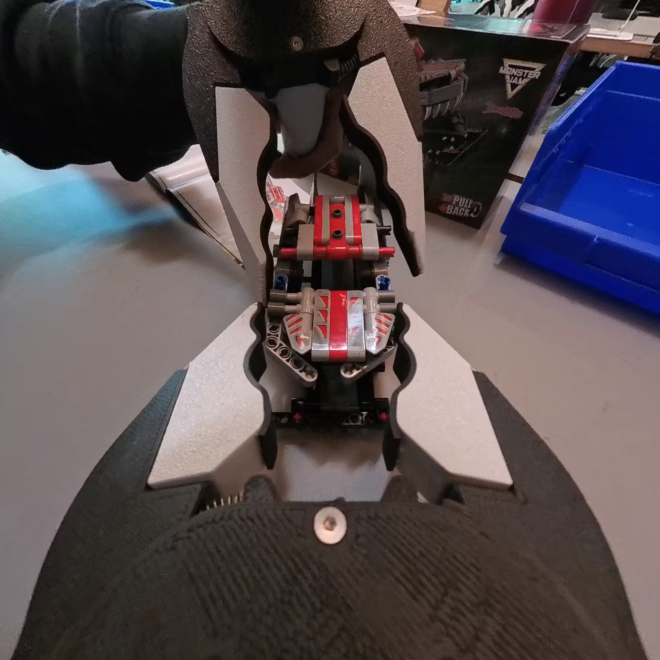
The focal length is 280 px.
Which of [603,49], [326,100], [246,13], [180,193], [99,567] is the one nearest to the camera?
[99,567]

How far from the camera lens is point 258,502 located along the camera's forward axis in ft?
0.17

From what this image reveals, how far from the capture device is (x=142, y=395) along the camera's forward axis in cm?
18.3

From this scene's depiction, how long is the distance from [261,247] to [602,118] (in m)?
0.49

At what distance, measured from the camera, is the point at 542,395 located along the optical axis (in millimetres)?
186

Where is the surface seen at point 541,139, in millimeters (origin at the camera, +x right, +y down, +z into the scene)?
(337, -305, 446)

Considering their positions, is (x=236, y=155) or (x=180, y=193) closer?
(x=236, y=155)

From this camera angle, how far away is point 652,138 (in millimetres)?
336

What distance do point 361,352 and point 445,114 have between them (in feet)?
0.84

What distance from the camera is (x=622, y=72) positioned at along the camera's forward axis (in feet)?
1.06

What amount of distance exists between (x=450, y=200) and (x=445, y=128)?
2.55 inches

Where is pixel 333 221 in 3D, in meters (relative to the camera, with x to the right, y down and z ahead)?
(0.002, -0.056, 0.146)

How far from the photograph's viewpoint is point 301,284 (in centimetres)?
15.1

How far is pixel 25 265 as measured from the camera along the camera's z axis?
10.07 inches

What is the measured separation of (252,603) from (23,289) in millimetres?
326

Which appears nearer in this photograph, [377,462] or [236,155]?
[236,155]

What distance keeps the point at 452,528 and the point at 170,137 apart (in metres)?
0.31

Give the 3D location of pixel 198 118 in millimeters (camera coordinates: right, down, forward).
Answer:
(-60, -98, 129)

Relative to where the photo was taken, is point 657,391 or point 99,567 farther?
point 657,391

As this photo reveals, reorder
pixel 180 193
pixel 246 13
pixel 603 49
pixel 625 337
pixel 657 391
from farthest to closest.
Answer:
1. pixel 603 49
2. pixel 180 193
3. pixel 625 337
4. pixel 657 391
5. pixel 246 13

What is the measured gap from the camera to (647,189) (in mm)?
348

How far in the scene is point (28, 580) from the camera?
128 millimetres

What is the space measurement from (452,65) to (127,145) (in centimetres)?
27.9
